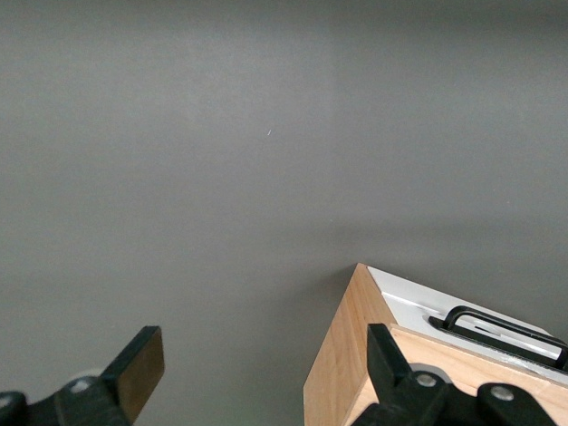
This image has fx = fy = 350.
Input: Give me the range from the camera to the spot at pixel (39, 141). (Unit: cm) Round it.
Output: 55 cm
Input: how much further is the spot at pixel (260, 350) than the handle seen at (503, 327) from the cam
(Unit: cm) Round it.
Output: 20 cm
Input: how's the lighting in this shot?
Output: a bit dim and soft
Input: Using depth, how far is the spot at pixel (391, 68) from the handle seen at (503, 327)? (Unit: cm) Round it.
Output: 38 cm
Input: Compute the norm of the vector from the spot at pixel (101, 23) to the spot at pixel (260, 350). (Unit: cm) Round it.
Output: 58 cm
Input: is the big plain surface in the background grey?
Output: yes, it's a plain grey surface.
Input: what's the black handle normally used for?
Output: it's for gripping so you can pull something open or lift it.
